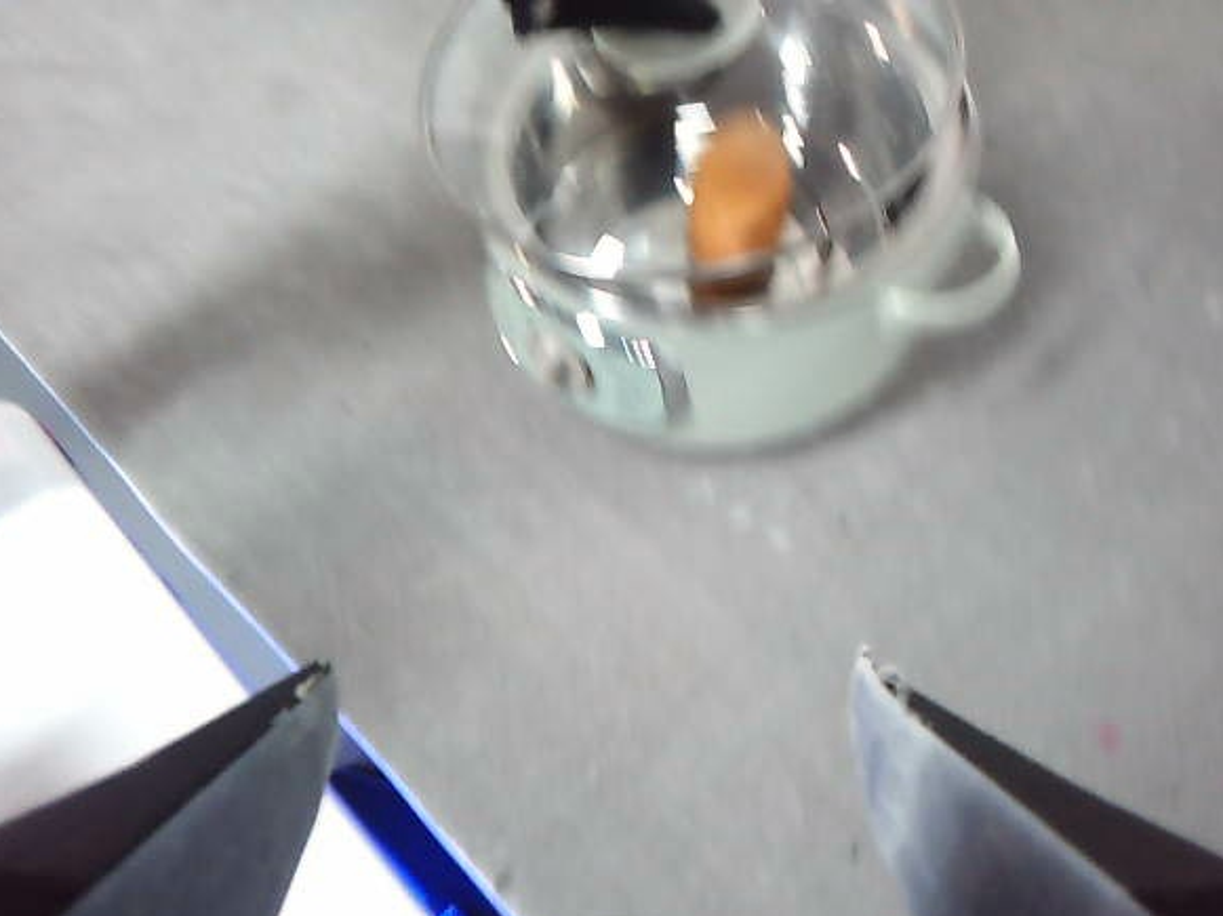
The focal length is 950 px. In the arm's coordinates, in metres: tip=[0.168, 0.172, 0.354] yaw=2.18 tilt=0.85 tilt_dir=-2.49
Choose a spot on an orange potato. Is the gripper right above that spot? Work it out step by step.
Orange potato: pixel (739, 192)
Where the gripper would land: (640, 902)
Gap right in the image ≈ 0.053 m
Gap up in the image ≈ 0.317 m
Image right, in the arm's axes = (cos(yaw), sin(yaw)) = (cos(2.18), sin(2.18)) = (-0.572, 0.820)
Image up, in the arm's axes = (-sin(yaw), cos(yaw)) = (-0.820, -0.572)
Move = gap right * image right + gap up * image up = 0.053 * (-0.572, 0.820) + 0.317 * (-0.820, -0.572) = (-0.290, -0.138) m
Target = tip + move = (0.168, 0.172) + (-0.290, -0.138) = (-0.122, 0.034) m
Length of the move = sqrt((-0.290)^2 + (-0.138)^2) = 0.321 m
Lined up (within 0.02 m)? 0.321 >= 0.02, so no
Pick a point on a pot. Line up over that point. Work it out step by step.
Pot: pixel (760, 359)
Where the gripper would land: (640, 902)
Gap right in the image ≈ 0.057 m
Gap up in the image ≈ 0.216 m
Image right, in the arm's axes = (cos(yaw), sin(yaw)) = (cos(2.18), sin(2.18)) = (-0.572, 0.820)
Image up, in the arm's axes = (-sin(yaw), cos(yaw)) = (-0.820, -0.572)
Move = gap right * image right + gap up * image up = 0.057 * (-0.572, 0.820) + 0.216 * (-0.820, -0.572) = (-0.210, -0.077) m
Target = tip + move = (0.168, 0.172) + (-0.210, -0.077) = (-0.042, 0.095) m
Length of the move = sqrt((-0.210)^2 + (-0.077)^2) = 0.224 m
Lined up to begin with (within 0.02 m)? 0.224 >= 0.02, so no
